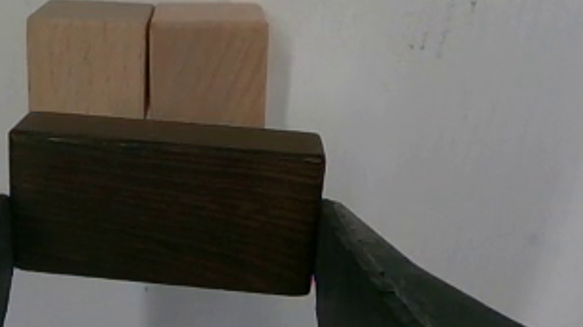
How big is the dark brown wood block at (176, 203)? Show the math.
True span: about 5.8 cm
Endpoints: (13, 188), (316, 216)
Apparent span = sqrt((316 - 13)^2 + (216 - 188)^2) = 304 px
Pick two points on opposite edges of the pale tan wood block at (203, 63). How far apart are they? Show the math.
True span: about 2.9 cm
Endpoints: (149, 63), (265, 65)
Apparent span = sqrt((265 - 149)^2 + (65 - 63)^2) = 116 px
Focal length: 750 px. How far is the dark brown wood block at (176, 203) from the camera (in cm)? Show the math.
Distance = focal length * true span / apparent span = 750 * 5.8 / 304 = 14.3 cm
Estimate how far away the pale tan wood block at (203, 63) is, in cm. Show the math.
Distance = focal length * true span / apparent span = 750 * 2.9 / 116 = 18.8 cm
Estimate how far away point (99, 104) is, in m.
0.194
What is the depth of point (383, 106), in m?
0.223
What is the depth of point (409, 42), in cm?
21.7
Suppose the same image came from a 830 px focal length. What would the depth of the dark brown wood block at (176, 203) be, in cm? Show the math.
Distance = focal length * true span / apparent span = 830 * 5.8 / 304 = 15.8 cm
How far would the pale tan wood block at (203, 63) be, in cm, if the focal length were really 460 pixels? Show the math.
Distance = focal length * true span / apparent span = 460 * 2.9 / 116 = 11.5 cm
